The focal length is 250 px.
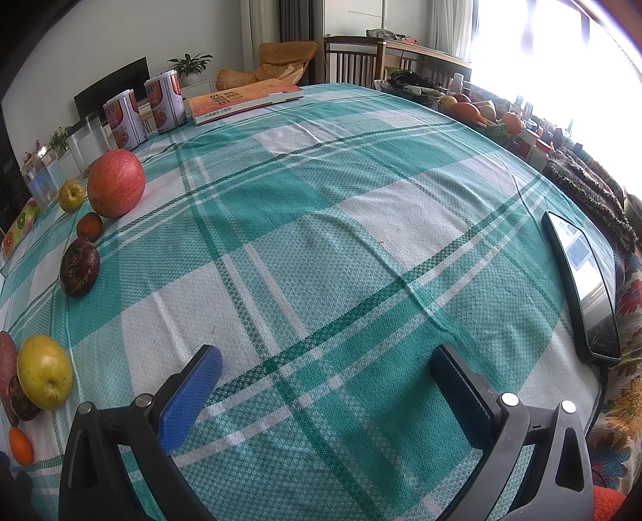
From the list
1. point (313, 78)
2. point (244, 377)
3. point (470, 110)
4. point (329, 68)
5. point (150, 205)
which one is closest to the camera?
point (244, 377)

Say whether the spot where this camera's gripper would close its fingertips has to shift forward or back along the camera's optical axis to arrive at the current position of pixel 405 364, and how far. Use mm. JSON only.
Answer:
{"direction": "back", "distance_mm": 23}

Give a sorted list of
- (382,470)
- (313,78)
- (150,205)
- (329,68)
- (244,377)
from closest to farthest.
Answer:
1. (382,470)
2. (244,377)
3. (150,205)
4. (329,68)
5. (313,78)

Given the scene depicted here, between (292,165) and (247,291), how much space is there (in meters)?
0.14

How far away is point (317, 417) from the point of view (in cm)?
9.4

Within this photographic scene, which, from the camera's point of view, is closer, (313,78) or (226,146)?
(226,146)

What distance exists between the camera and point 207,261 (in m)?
0.15

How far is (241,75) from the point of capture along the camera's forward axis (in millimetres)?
1367

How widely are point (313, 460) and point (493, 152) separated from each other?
40.2 cm

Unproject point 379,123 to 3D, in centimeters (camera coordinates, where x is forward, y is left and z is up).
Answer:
(28.7, -7.6, 21.0)

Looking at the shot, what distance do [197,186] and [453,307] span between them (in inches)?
9.01

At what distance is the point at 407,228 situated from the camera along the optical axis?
6.34 inches

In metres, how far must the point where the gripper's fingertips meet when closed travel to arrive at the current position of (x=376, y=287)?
0.04

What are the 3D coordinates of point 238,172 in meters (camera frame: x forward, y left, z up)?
(0.209, 0.082, 0.098)

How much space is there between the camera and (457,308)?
0.402 feet

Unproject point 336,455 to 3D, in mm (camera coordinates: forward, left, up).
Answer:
(83, -5, -74)

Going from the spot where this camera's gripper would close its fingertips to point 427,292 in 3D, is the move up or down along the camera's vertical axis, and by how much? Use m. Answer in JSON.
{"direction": "up", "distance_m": 0.027}

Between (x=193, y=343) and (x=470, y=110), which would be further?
(x=470, y=110)

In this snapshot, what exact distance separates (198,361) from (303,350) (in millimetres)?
49

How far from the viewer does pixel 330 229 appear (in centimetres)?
16.0

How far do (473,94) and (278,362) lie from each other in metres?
0.97

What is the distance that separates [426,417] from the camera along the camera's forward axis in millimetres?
91

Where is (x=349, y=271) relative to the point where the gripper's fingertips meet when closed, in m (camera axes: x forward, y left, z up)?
(0.010, -0.013, 0.039)

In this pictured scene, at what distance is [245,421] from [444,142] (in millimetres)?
350

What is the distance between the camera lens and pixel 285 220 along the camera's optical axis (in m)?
0.17

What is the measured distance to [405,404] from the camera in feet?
0.31

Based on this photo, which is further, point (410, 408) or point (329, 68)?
point (329, 68)
